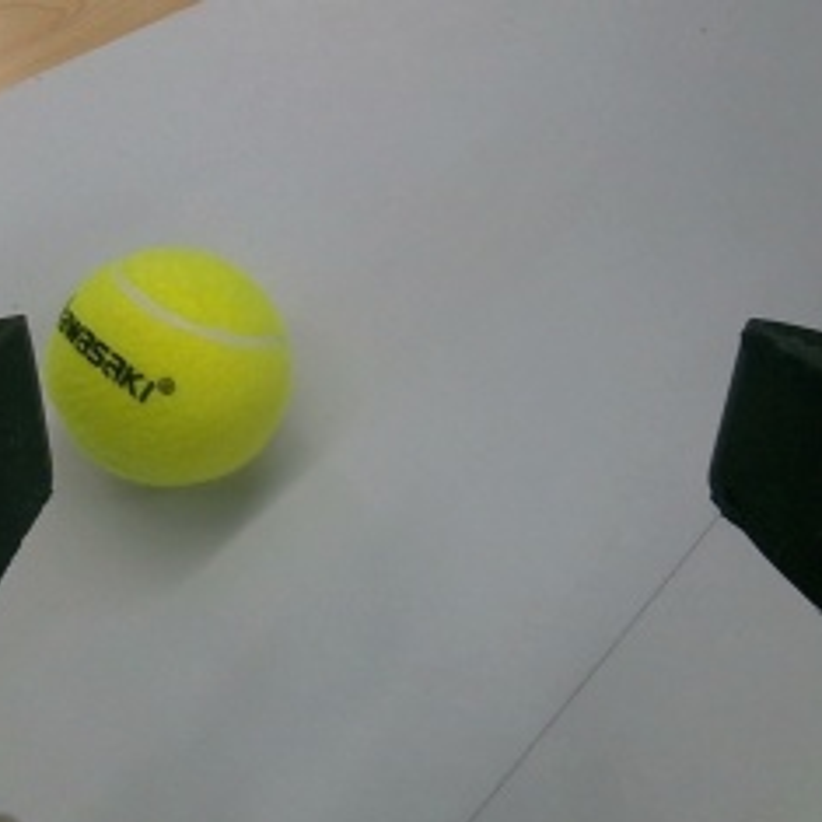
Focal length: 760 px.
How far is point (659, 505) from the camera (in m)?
0.253
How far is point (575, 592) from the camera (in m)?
0.234
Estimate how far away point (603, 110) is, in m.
0.339
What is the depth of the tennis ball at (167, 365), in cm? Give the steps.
True size ≈ 6.1 cm
Opposite edges: (167, 250), (167, 484)
Size in the image = 484 - 250 = 234 px
Distance = focal length × true size / size in the image = 760 × 6.1 / 234 = 19.8 cm
